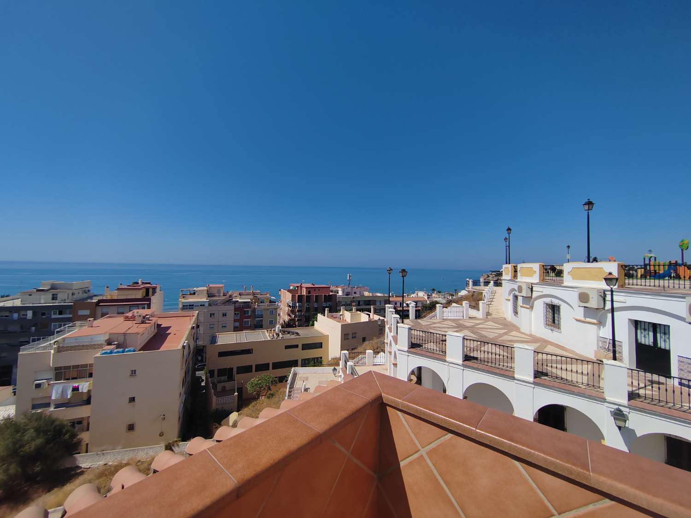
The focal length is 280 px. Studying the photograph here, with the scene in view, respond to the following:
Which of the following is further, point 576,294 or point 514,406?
point 576,294

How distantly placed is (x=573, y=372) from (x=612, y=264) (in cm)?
318

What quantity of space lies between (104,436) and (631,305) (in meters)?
24.3

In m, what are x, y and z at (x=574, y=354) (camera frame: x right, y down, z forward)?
(6.87, 2.86, 8.27)

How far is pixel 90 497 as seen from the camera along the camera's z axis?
1363mm

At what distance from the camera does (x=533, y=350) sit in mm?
6574

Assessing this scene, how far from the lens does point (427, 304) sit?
29.3 metres

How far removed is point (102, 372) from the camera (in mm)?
15391

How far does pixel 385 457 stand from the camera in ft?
5.09

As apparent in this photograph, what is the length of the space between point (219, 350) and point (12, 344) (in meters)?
23.1

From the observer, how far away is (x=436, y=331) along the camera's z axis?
1041cm

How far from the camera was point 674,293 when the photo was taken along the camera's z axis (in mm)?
6141

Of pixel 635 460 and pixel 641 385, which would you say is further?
pixel 641 385

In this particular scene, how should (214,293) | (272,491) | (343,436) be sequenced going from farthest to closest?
(214,293) → (343,436) → (272,491)

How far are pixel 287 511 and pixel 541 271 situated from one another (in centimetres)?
1239

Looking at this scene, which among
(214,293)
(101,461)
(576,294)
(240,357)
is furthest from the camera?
(214,293)

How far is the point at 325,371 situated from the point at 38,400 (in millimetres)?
16165

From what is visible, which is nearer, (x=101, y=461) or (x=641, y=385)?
(x=641, y=385)

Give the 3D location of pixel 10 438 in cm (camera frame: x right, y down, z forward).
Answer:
(-1411, 757, 1162)

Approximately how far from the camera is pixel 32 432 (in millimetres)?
12188

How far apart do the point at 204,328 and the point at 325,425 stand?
4332 cm

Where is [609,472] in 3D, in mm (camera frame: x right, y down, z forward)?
(996, 808, 1042)

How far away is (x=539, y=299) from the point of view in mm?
10117
